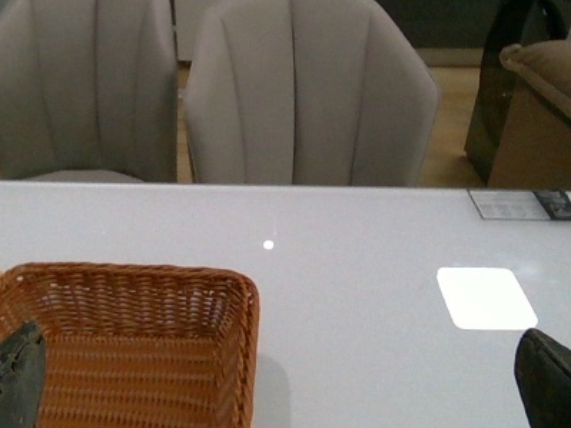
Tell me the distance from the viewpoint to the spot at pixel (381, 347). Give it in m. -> 0.567 metres
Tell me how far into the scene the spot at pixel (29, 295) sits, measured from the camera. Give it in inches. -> 20.7 inches
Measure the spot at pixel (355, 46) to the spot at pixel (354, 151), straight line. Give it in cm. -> 19.5 centimetres
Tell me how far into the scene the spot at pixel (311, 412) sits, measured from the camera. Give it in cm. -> 48.9 centimetres
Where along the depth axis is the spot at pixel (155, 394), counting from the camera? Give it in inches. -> 18.8 inches
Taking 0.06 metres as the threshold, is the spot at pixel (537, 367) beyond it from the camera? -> yes
